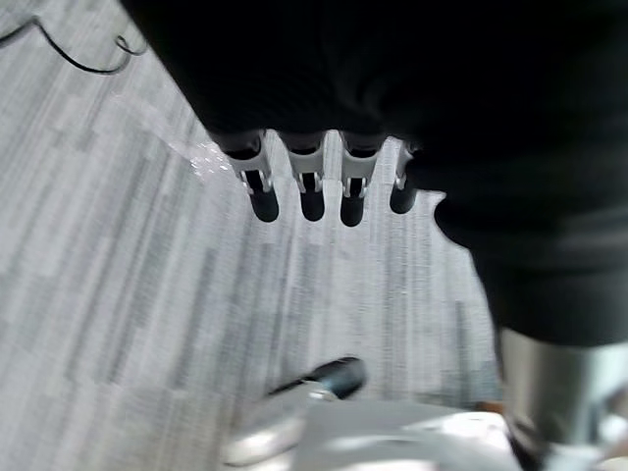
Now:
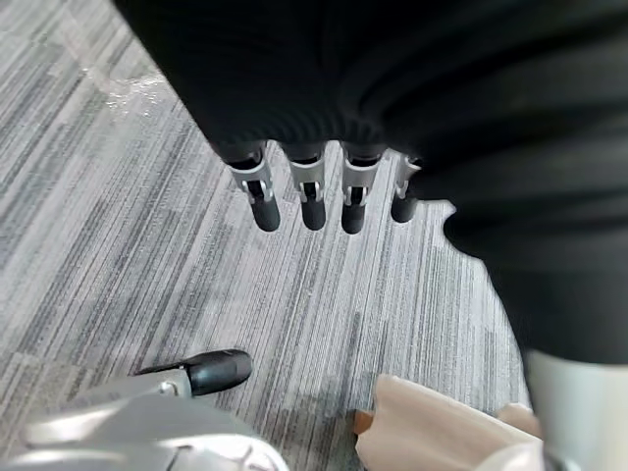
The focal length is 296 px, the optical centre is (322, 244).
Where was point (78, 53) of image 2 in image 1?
[162, 132]
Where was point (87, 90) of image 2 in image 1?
[176, 161]
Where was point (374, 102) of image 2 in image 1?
on the gripper
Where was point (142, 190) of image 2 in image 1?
[238, 232]
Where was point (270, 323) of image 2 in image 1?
[373, 327]
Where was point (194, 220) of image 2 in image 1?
[284, 247]
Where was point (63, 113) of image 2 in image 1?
[163, 185]
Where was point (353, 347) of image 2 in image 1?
[464, 338]
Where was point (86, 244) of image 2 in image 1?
[206, 288]
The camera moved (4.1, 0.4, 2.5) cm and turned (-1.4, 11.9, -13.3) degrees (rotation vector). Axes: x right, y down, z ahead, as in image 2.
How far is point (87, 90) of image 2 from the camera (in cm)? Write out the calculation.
Same point in image 1: (176, 161)
Lens distortion: small
With the camera's turn undone = (176, 161) rotated by (1.4, -11.9, 13.3) degrees = (117, 98)
Parallax in x = 117 - 87 = 30 px
Pixels from centre = 117 - 322 = -205 px
Depth = (focal length × move right - pixels from centre × move ahead) / parallax = (296 × 4.1 - (-205) × 2.5) / 30 = (1213.6 - (-512.5)) / 30 = 1726.1 / 30 = 57.5 cm
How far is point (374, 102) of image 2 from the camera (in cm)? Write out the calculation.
Same point in image 1: it moves with the camera, so can't triangulate
Depth ≈ 6.5 cm
